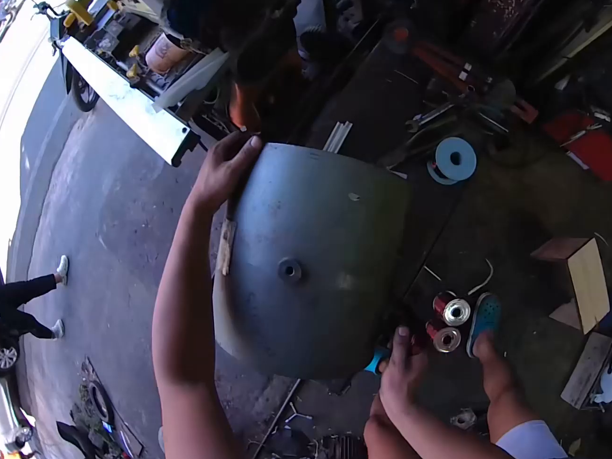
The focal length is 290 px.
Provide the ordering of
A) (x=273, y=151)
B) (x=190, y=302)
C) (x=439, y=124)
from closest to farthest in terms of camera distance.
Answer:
1. (x=190, y=302)
2. (x=273, y=151)
3. (x=439, y=124)

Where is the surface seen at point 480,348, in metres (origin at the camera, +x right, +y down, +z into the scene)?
(0.622, 0.461, 0.866)

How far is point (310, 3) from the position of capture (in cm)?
100.8

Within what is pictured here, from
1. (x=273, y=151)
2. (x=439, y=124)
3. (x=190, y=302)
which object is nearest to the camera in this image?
(x=190, y=302)

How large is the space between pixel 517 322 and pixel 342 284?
105.6 cm

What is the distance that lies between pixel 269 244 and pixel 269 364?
0.167 metres

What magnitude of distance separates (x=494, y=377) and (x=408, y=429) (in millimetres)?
520

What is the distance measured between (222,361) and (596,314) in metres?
1.517

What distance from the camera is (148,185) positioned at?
110.1 cm

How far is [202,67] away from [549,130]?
1.231 meters

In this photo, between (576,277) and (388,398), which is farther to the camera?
(576,277)

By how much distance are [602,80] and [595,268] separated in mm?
685

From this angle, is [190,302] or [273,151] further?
[273,151]

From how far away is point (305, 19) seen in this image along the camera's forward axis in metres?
1.098

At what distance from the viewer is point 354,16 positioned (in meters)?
0.863

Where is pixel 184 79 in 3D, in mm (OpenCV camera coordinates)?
(-211, -236, 399)

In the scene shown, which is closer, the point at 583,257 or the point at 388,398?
the point at 388,398

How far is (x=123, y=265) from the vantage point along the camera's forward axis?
1.239m

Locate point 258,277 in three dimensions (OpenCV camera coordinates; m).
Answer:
(-0.063, 0.062, 0.373)

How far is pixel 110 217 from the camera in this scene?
3.895ft

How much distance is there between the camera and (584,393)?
2.341 feet

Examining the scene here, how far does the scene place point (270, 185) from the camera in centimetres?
37.1

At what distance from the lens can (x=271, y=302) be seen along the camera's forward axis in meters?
0.364
